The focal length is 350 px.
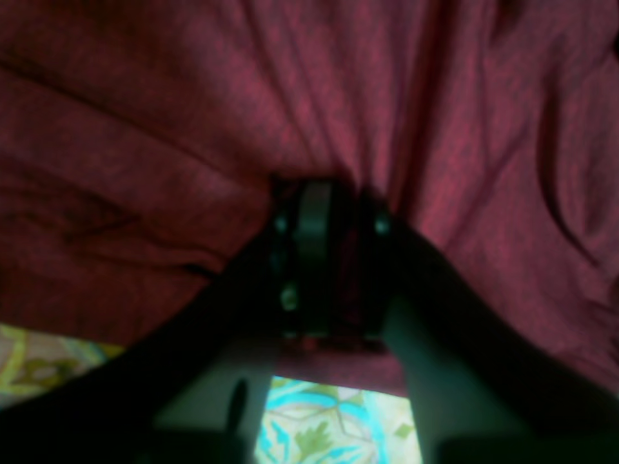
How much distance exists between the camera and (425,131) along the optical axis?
0.346 feet

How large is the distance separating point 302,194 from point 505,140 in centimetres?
7.2

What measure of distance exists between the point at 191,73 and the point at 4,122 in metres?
0.050

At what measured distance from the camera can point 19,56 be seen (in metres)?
0.096

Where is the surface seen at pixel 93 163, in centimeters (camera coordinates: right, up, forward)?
(-6.0, 1.9, 10.4)

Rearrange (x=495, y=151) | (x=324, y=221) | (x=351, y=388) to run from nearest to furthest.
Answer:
(x=324, y=221)
(x=495, y=151)
(x=351, y=388)

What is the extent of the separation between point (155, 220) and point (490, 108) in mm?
111

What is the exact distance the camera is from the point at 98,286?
0.377 ft

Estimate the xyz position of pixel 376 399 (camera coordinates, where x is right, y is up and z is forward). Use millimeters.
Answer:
(29, -71, 147)

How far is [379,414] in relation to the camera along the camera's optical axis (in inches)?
5.91

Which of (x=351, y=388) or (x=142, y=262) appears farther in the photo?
(x=351, y=388)

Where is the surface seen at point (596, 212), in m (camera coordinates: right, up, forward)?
(0.103, 0.007, 0.118)

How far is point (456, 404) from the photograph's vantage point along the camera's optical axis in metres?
0.059

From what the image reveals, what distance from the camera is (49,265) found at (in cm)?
11.2

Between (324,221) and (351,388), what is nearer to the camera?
(324,221)

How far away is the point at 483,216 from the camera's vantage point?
116 mm

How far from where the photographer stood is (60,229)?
111 mm

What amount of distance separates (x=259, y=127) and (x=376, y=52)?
0.041 metres

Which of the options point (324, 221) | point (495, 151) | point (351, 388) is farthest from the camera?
point (351, 388)

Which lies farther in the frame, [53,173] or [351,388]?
[351,388]

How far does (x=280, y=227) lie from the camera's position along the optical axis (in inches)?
3.60

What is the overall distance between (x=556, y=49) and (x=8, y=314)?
19.2 centimetres
